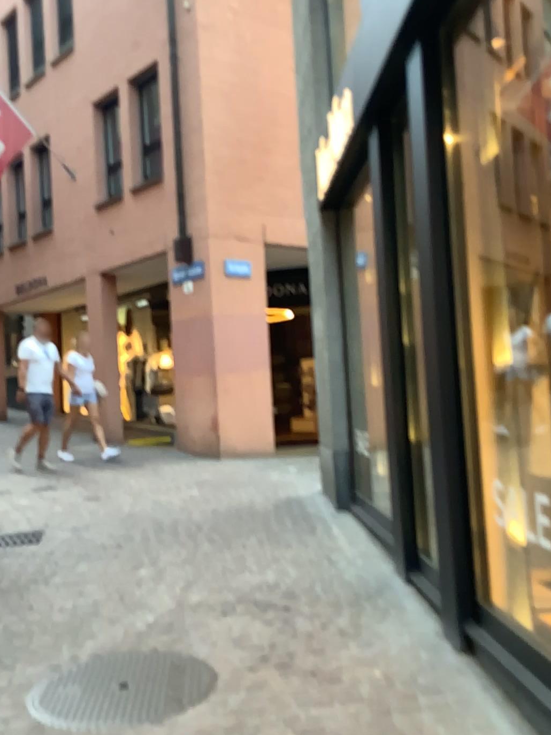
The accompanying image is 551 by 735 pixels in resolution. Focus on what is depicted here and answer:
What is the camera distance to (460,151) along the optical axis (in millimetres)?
3456

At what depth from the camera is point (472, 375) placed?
10.5 ft

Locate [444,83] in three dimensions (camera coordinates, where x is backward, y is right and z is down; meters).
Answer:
(-3.43, 0.68, -1.14)

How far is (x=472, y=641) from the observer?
3.17 meters

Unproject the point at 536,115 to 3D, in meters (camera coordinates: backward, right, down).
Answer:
(-3.53, 1.07, -1.04)

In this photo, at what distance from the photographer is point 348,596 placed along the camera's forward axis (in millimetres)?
4127

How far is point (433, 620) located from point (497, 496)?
0.98m

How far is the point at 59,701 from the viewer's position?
9.99ft

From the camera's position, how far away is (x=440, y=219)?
347cm

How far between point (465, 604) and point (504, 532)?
0.56 meters

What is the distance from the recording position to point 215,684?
3147 millimetres

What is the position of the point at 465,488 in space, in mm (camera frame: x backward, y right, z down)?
(-3353, 734, 469)

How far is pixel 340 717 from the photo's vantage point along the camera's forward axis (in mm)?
2823

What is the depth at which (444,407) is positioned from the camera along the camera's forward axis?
343 centimetres
